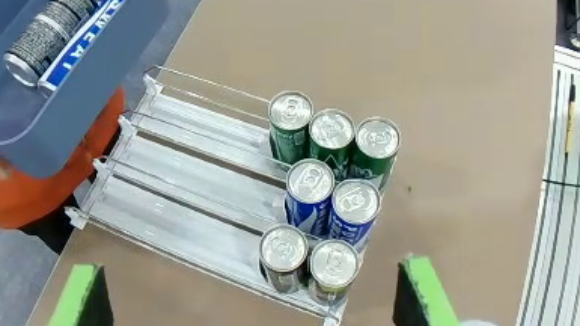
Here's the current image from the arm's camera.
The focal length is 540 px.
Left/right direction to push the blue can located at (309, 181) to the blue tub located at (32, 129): left.
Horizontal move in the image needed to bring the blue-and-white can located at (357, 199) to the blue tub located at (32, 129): left.
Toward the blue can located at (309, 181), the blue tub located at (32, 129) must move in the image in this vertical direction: down.
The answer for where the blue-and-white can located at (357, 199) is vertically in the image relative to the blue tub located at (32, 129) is down.
